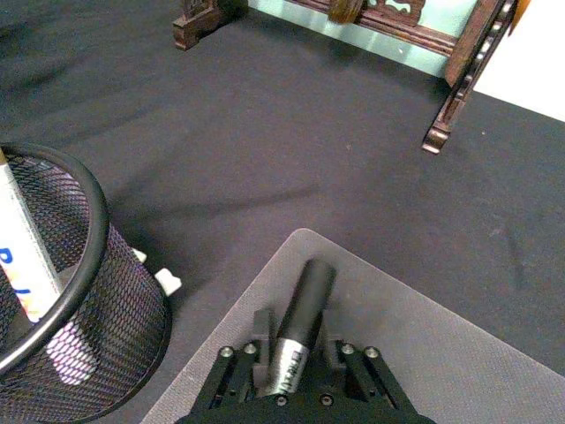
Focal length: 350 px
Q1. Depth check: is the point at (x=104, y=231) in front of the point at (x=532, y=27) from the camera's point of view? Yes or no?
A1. yes

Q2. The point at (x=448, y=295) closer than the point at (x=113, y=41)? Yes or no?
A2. yes

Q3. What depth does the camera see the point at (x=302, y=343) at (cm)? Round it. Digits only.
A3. 17

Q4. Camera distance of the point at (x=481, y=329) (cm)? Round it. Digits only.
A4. 19

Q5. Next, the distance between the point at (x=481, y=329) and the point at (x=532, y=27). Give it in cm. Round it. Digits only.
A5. 23

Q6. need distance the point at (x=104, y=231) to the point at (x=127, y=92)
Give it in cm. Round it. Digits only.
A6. 23

